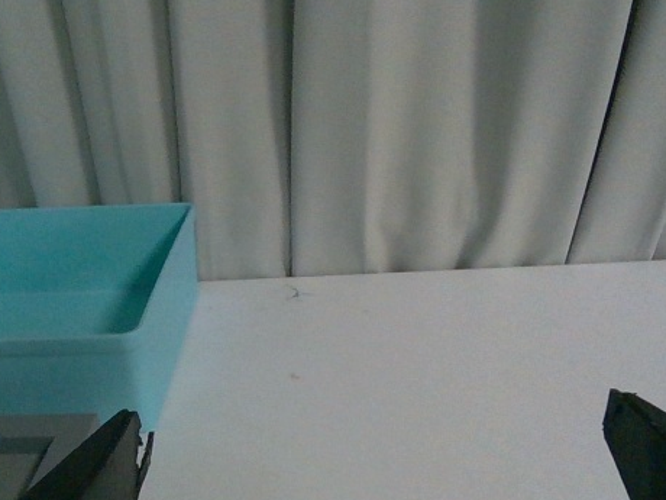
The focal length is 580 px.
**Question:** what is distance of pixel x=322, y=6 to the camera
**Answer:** ~510 mm

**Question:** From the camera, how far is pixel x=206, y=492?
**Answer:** ~397 mm

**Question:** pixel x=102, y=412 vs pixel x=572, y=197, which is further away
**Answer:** pixel x=572, y=197

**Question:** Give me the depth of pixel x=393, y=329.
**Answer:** ~576 mm

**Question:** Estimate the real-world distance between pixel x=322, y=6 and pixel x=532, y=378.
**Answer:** ~373 mm

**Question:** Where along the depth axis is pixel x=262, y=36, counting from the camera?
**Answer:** ~534 mm

